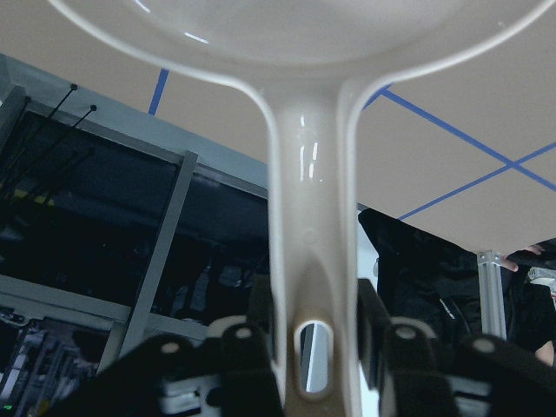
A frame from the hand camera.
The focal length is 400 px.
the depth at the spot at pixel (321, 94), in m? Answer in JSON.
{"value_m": 0.142}

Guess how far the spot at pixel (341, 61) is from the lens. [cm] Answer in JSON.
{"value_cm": 17.1}

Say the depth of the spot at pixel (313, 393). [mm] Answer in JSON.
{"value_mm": 139}

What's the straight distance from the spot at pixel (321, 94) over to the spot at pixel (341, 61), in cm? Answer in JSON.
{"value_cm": 3.9}

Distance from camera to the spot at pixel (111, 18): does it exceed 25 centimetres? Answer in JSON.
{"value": false}

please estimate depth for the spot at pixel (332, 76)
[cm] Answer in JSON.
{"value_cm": 14.9}

